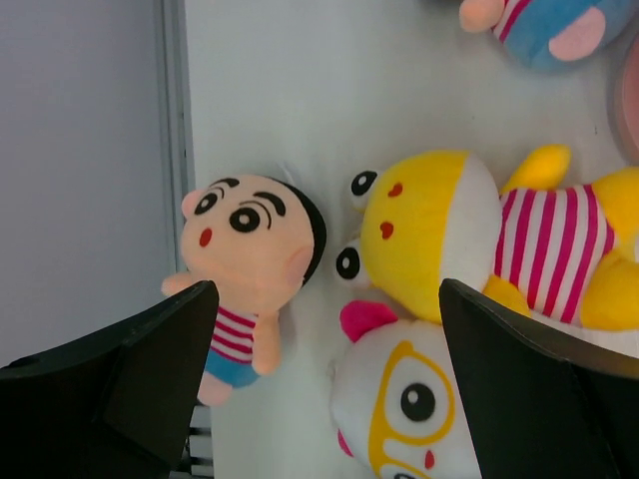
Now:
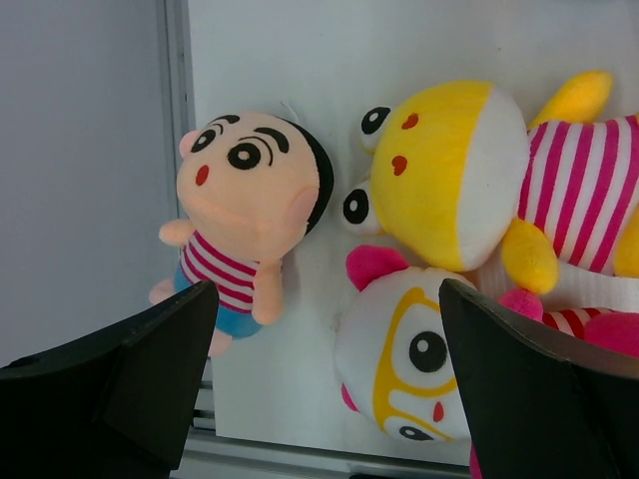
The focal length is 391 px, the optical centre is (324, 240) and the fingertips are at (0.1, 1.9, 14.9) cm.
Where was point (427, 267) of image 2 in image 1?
[415, 320]
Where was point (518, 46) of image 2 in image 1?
[489, 116]
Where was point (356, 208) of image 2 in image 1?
[348, 265]
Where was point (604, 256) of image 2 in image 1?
[572, 310]
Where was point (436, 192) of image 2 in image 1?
[421, 254]
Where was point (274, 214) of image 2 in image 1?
[272, 272]
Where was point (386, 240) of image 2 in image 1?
[377, 295]
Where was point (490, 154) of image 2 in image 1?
[467, 220]
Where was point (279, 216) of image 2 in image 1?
[277, 273]
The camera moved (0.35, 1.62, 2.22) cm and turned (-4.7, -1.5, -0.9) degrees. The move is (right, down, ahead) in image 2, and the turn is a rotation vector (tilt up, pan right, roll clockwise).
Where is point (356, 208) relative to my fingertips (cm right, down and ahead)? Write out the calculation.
Same point in image 1: (348, 265)
Lens distortion: small
Without the rotation = (348, 265) rotated by (4.7, 1.5, 0.9) degrees = (358, 233)
Disparity in y = 233 - 208 = 25 px
Pixels from centre = 233 - 240 = -7 px
Depth = (focal length * move down - pixels from centre * move ahead) / disparity = (391 * 1.62 - (-7) * 2.22) / 25 = (633.42 - (-15.54)) / 25 = 648.96 / 25 = 26.0 cm
Right of the camera = (x - centre x) * depth / focal length = (356 - 324) * 26.0 / 391 = 2.1 cm
Down from the camera = (y - centre y) * depth / focal length = (208 - 240) * 26.0 / 391 = -2.1 cm
From the fingertips = (right, down, depth) - fingertips = (2.1, -2.1, 26.0) - (0.1, 1.9, 14.9) = (2.0, -4.0, 11.1) cm
Between the fingers? no
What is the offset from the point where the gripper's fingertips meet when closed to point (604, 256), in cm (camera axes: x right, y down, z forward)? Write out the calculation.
Same point in image 1: (572, 310)
Lens distortion: small
Without the rotation = (572, 310) rotated by (4.7, 1.5, 0.9) degrees = (583, 282)
Disparity in y = 282 - 256 = 26 px
Pixels from centre = 282 - 240 = 42 px
Depth = (focal length * move down - pixels from centre * move ahead) / disparity = (391 * 1.62 - 42 * 2.22) / 26 = (633.42 - 93.24) / 26 = 540.18 / 26 = 20.8 cm
Right of the camera ~ 15.1 cm
Down from the camera ~ 0.9 cm
From the fingertips = (right, down, depth) - fingertips = (15.1, 0.9, 20.8) - (0.1, 1.9, 14.9) = (15.0, -1.0, 5.9) cm
Between the fingers? no
